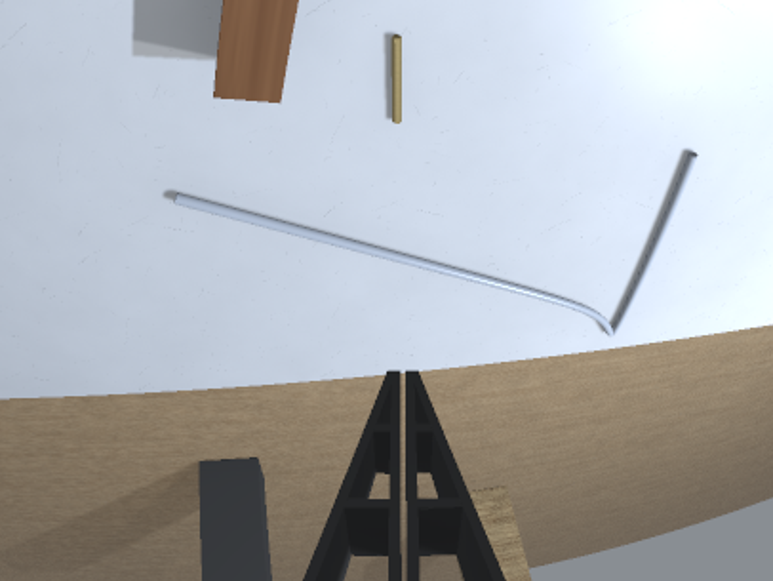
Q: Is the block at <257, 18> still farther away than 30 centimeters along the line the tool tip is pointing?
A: nope
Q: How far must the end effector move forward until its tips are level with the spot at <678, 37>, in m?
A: Approximately 0.232 meters.
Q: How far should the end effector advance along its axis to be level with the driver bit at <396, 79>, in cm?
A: Something like 20.8 centimeters.
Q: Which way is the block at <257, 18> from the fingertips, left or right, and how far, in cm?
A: Something like 5.7 centimeters left.
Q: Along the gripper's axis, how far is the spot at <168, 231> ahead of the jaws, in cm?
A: Looks like 21.2 centimeters.
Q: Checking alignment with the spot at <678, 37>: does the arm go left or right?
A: right
